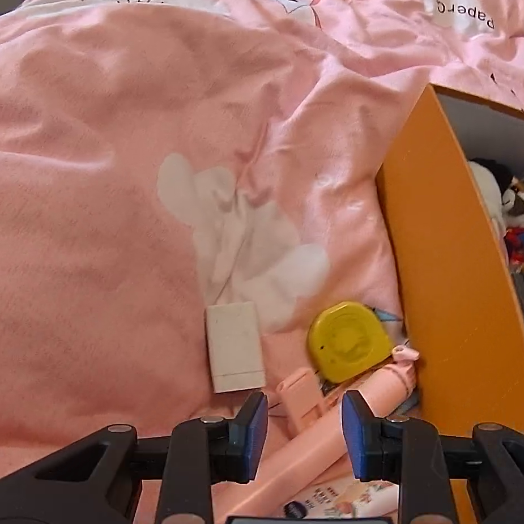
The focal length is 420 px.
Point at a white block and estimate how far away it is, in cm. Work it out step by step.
Position in the image: (234, 348)
Edges: (229, 304), (240, 390)
Apparent size = √((240 - 229)² + (390 - 304)²) = 87 px
Real size ≈ 5.4 cm
Distance = focal length · real size / apparent size = 420 · 5.4 / 87 = 26.1 cm
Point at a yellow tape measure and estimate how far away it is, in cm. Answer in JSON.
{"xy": [348, 341], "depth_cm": 29.1}
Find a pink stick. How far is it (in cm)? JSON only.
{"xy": [307, 461], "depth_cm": 23.8}
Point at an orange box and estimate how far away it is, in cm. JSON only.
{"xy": [465, 285], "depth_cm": 24.2}
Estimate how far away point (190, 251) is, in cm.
24.9
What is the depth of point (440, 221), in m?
0.269
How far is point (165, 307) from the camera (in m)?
0.229
